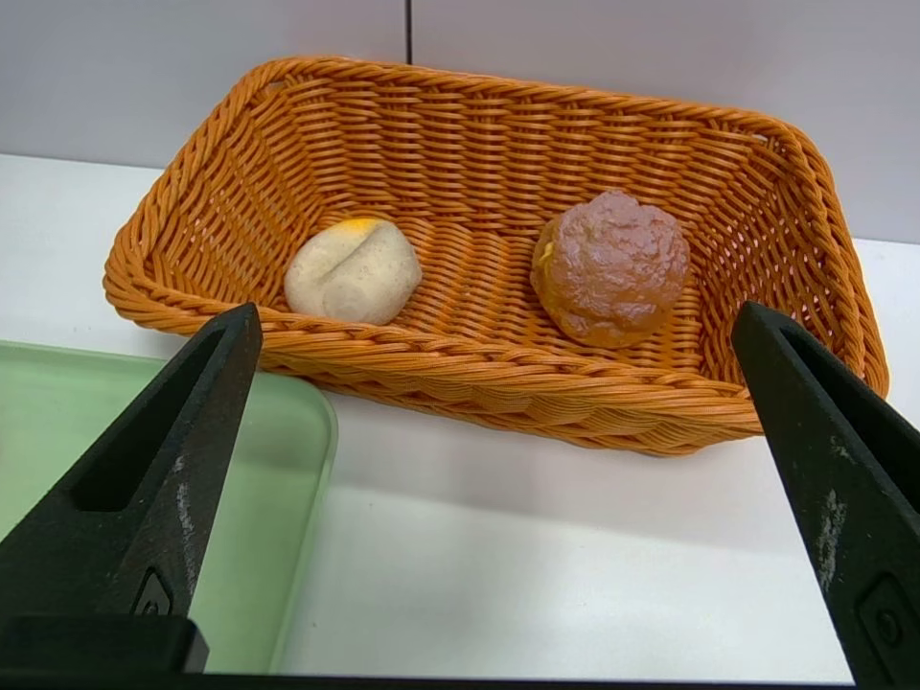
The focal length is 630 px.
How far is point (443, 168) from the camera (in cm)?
35.8
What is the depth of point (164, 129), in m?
0.399
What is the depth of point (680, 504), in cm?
28.9
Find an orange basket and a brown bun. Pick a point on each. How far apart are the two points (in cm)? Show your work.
Orange basket: pixel (447, 151), depth ≈ 35.3 cm
Brown bun: pixel (609, 271), depth ≈ 28.2 cm
Offset in the image plane ≈ 10.6 cm
Depth offset = 35.3 - 28.2 = 7.1 cm
Distance = √(offset in the image plane² + depth offset²) = √(10.6² + 7.1²) = 12.8 cm
